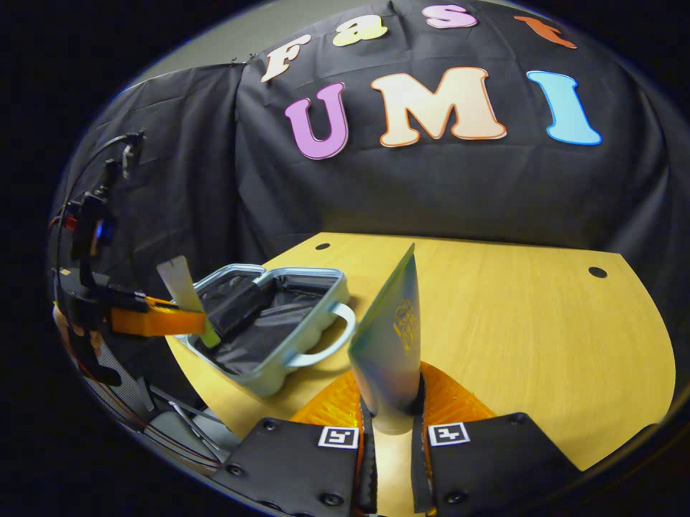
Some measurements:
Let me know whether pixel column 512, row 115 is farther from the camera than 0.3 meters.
yes
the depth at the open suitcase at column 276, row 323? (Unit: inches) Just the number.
18.5
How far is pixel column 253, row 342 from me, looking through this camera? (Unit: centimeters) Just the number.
42.1
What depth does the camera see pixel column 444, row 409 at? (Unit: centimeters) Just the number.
7.2
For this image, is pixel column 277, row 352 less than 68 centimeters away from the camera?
yes
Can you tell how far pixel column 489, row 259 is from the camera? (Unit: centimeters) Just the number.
50.6
